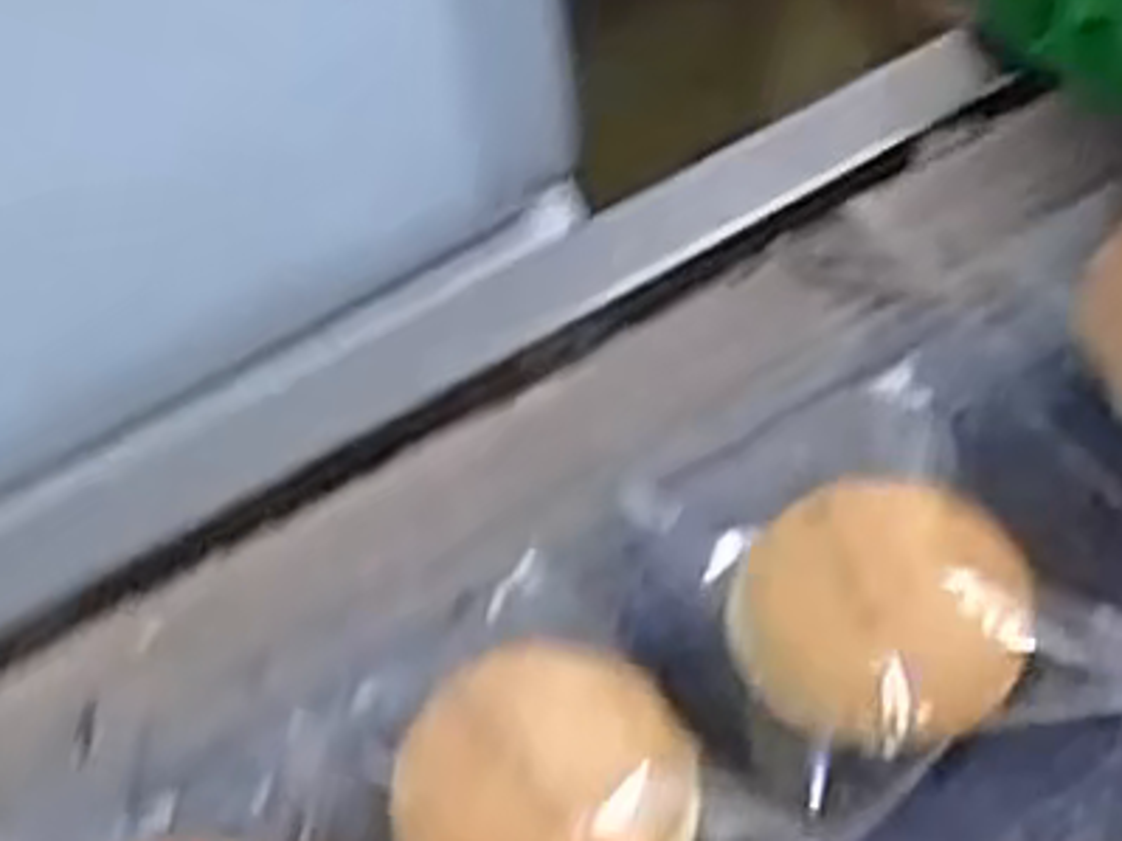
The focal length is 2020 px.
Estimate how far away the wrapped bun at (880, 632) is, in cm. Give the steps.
Edge pixels: (724, 614), (1033, 614)
True size ~ 10.8 cm
Size in the image = 1033 - 724 = 309 px
Depth = focal length * true size / size in the image = 2020 * 10.8 / 309 = 70.6 cm
